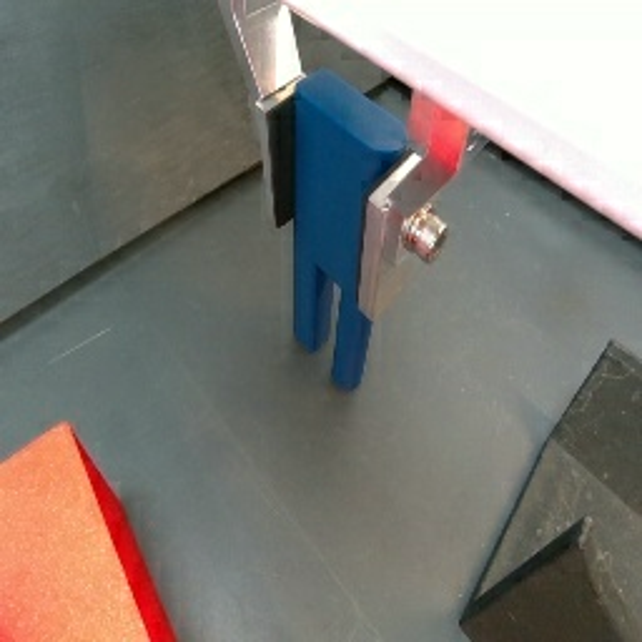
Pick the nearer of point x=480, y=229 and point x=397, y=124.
point x=397, y=124
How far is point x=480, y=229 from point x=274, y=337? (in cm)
14.6 centimeters
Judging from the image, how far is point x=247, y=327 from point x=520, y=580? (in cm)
14.2 centimeters
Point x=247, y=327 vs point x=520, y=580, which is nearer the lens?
point x=520, y=580
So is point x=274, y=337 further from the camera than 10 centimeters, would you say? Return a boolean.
true
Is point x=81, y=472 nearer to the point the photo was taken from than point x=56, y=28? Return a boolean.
true
